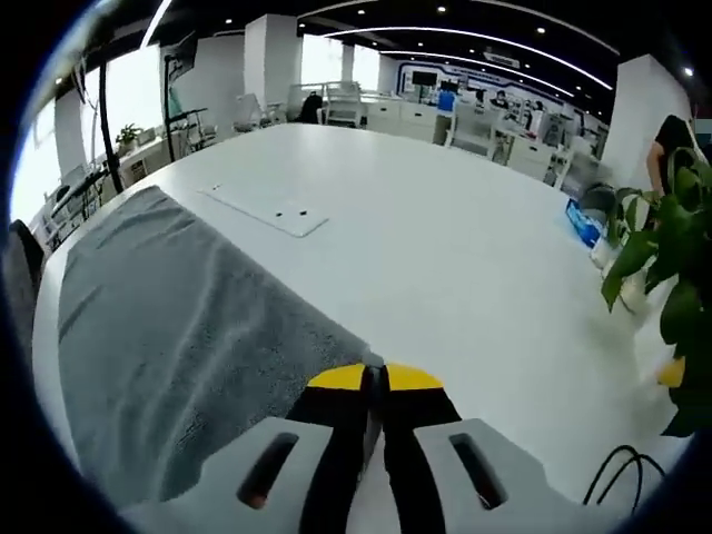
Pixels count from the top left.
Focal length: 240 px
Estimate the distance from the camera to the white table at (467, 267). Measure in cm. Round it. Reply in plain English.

Maybe 25 cm.

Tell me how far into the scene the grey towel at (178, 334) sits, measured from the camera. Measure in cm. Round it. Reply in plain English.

Depth: 16 cm.

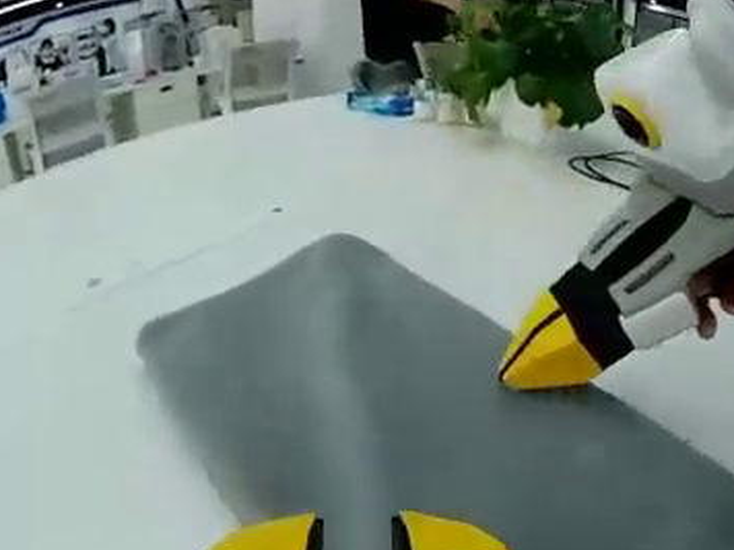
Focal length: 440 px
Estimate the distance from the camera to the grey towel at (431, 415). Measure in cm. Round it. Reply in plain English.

Maybe 23 cm.

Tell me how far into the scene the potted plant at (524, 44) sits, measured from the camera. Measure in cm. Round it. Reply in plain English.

Depth: 61 cm.

